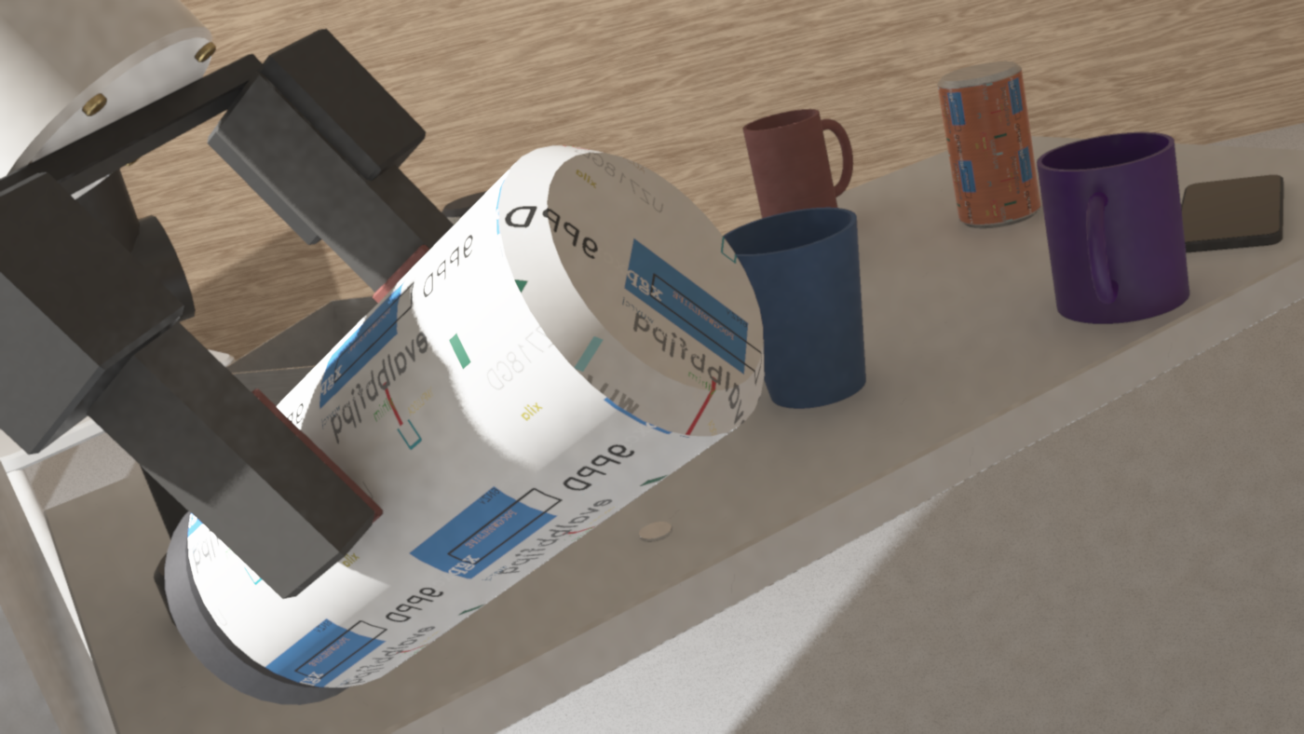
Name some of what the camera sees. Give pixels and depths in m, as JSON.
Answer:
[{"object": "cup", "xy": [807, 303], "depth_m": 0.771}, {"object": "can", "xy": [989, 144], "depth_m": 1.024}]

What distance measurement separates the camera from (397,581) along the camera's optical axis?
0.856 feet

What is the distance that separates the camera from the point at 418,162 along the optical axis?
382.7cm

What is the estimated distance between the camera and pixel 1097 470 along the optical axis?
2143mm

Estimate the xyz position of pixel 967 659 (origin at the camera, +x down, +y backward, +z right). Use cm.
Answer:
(39.4, -175.5, 42.5)

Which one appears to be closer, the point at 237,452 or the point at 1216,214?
the point at 237,452

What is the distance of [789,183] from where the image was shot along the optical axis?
1121mm

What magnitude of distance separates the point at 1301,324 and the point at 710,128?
178.0cm

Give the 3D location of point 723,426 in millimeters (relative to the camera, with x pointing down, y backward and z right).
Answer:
(11, -236, 13)

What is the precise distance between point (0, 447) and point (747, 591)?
184.3 cm

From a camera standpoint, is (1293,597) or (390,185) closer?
(390,185)

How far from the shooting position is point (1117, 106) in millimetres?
3702

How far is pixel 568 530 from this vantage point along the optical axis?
253mm

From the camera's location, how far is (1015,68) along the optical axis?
1.018 m

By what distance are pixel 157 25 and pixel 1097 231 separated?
62.3 cm

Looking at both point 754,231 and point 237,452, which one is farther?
point 754,231

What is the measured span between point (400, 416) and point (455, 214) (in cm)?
73.3

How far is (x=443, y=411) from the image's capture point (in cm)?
23.4
